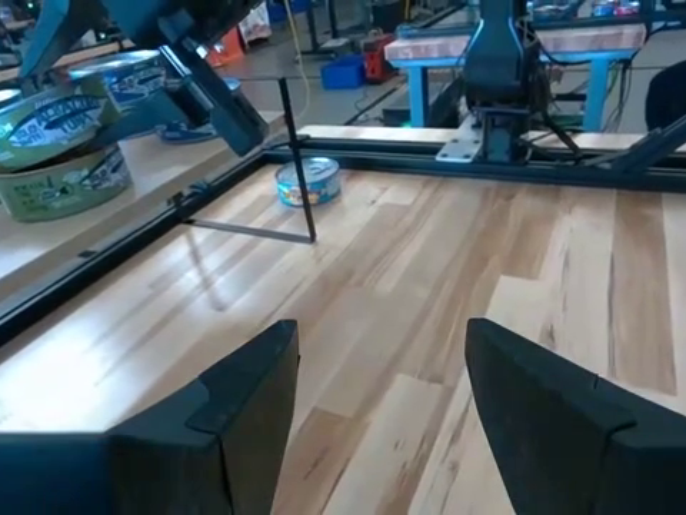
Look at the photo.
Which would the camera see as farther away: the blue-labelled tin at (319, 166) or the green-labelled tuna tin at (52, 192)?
the blue-labelled tin
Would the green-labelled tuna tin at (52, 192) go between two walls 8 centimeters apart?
yes
